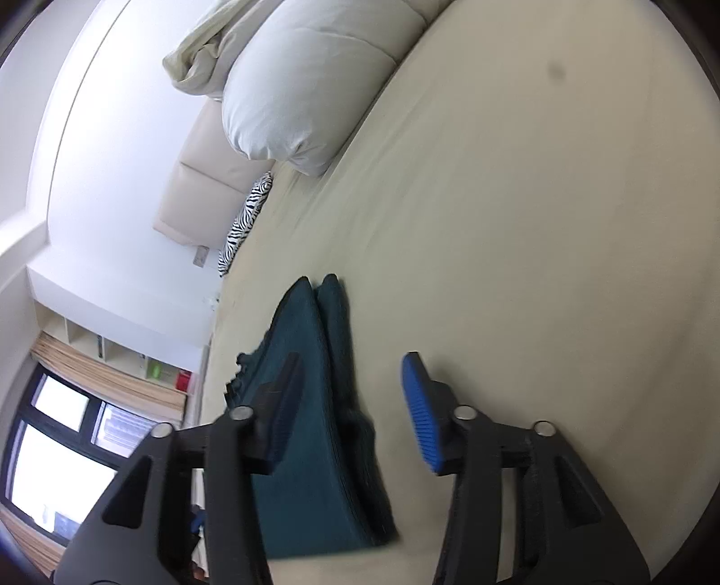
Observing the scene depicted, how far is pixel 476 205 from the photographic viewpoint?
0.13 m

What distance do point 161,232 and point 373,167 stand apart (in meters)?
1.93

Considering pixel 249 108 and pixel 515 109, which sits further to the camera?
pixel 249 108

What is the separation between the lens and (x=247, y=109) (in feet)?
1.12

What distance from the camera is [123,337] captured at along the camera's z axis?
165.7 cm

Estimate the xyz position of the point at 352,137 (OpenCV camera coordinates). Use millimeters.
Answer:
(3, -222, 362)

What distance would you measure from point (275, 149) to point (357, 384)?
0.38 m

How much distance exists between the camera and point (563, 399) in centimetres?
7.1

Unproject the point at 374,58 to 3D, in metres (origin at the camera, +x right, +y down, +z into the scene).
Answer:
(0.035, -0.336, 0.298)

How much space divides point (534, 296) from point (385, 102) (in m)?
0.33

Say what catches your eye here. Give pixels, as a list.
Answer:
- sweater (314, 405)

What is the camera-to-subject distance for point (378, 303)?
18.6 centimetres

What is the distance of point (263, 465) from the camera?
2.46 inches

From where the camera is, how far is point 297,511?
5.94 inches

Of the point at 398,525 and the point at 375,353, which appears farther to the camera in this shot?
the point at 375,353

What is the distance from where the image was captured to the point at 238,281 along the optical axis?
2.613 feet

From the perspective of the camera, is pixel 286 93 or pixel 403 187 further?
pixel 286 93

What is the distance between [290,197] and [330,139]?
0.743 feet
